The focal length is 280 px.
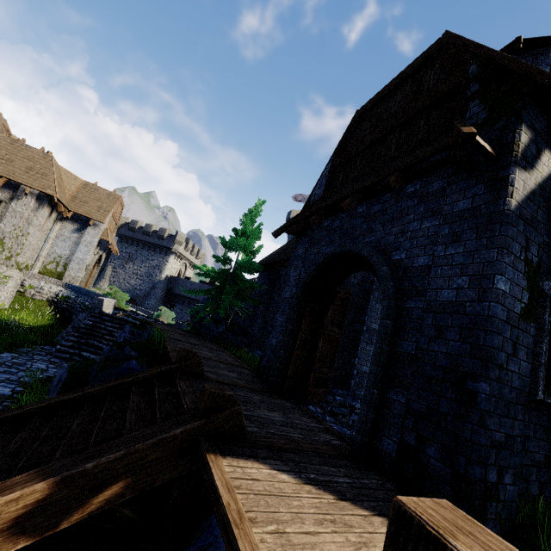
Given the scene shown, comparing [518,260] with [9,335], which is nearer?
[518,260]

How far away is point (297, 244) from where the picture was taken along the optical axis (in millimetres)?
9367

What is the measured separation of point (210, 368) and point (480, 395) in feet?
21.1

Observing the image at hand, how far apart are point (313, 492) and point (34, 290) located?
23.1m

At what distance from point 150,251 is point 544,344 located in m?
46.5

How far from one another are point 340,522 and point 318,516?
0.72 feet

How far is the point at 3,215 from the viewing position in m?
17.8

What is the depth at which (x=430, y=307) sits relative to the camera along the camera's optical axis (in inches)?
165

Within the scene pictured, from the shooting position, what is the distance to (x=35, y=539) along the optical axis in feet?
8.71

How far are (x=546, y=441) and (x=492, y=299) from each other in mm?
2592

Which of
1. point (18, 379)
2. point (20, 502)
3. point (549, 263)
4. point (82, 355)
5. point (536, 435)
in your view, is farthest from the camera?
point (82, 355)

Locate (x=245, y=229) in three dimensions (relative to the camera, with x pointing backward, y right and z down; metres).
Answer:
(-17.14, -1.85, -2.87)

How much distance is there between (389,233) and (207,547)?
5.42 meters

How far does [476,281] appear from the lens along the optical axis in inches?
147

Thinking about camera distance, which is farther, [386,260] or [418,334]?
[386,260]

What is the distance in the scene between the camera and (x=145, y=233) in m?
43.6

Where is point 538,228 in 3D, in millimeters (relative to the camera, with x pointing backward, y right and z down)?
(-3992, 3811, -680)

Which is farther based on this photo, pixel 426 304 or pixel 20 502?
pixel 426 304

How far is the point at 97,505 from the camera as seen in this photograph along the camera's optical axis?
2.88 meters

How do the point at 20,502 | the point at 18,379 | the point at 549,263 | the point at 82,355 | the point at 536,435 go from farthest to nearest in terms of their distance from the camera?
the point at 82,355
the point at 18,379
the point at 549,263
the point at 536,435
the point at 20,502

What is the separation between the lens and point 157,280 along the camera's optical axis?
42500 mm

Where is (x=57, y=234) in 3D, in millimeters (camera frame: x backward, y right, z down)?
(-21359, -16921, -3171)

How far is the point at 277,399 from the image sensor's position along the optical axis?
654 centimetres
